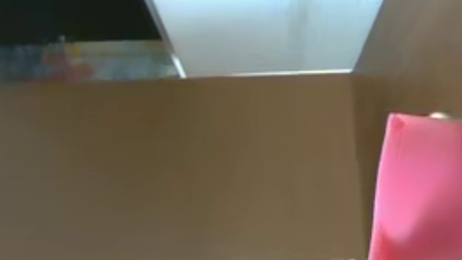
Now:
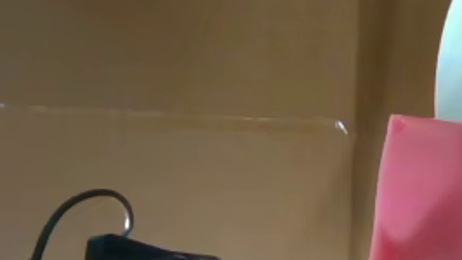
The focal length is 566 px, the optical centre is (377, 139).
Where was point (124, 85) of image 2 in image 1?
[153, 250]
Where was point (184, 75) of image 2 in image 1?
[207, 234]
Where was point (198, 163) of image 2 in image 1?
out of view
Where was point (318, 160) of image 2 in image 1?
out of view
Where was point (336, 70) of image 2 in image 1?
[344, 213]
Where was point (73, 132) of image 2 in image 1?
out of view
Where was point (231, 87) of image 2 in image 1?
[251, 240]
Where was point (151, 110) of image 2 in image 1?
out of view
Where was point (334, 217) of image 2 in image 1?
out of view
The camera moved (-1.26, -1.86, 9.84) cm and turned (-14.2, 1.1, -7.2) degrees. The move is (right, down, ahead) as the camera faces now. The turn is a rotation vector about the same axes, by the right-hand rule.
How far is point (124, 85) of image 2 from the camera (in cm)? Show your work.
Same point in image 1: (153, 250)
Lens distortion: small
Without the rotation = (153, 250) rotated by (14.2, -1.1, 7.2) degrees = (140, 80)
Parallax in x = 140 - 124 = 16 px
Pixels from centre = 140 - 377 = -237 px
Depth = (focal length * move right - pixels from centre * move ahead) / parallax = (566 * (-1.26) - (-237) * 9.84) / 16 = (-713.16 - (-2332.08)) / 16 = 1618.92 / 16 = 101.2 cm
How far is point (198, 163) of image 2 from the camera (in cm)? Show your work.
Same point in image 1: out of view, so can't triangulate
Estimated depth: about 105.0 cm
